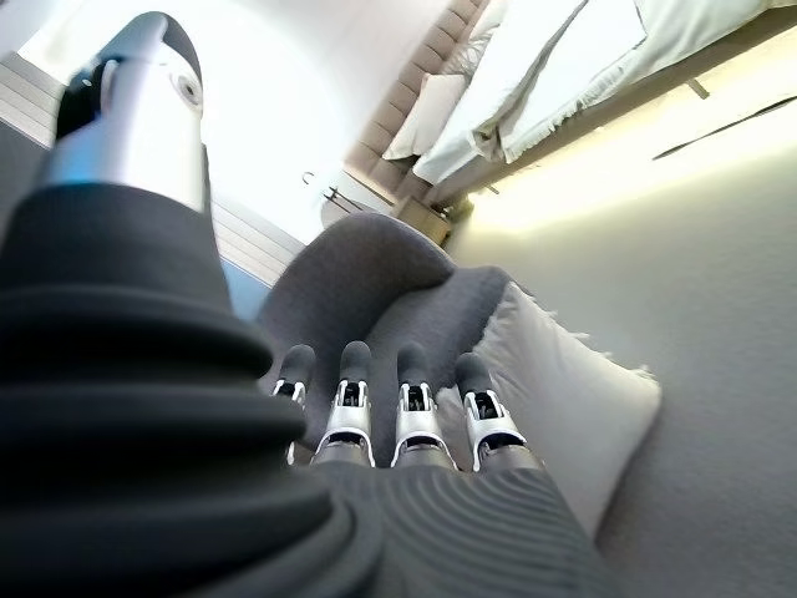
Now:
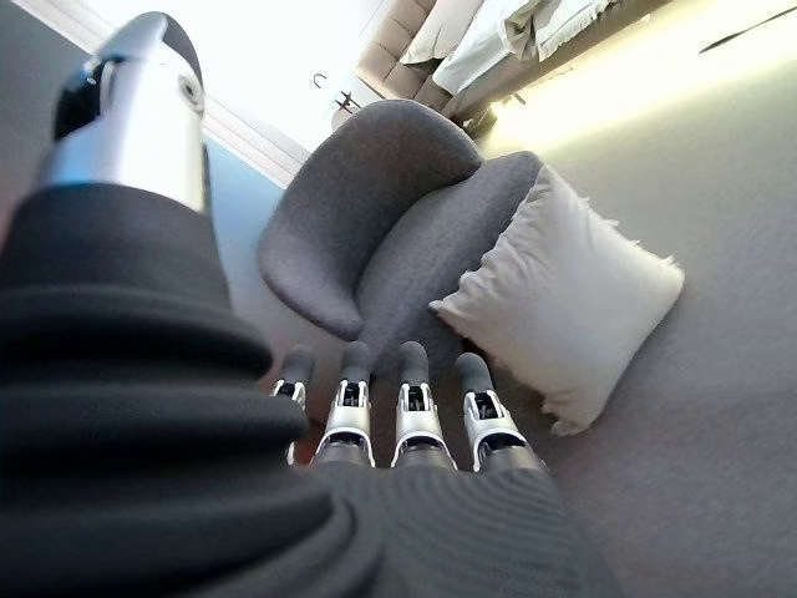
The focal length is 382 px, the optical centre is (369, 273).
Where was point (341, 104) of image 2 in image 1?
[329, 197]
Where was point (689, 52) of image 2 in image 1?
[642, 158]
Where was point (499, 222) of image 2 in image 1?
[472, 336]
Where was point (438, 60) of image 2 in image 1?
[418, 156]
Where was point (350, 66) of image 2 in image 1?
[337, 163]
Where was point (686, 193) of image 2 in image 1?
[653, 299]
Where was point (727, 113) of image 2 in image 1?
[682, 221]
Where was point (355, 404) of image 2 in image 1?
on the gripper
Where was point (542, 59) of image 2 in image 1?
[509, 161]
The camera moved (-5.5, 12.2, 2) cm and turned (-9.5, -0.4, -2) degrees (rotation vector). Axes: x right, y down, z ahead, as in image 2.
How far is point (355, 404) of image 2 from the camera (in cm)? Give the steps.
Same point in image 1: it moves with the camera, so can't triangulate
Depth by eye ≈ 11.7 cm
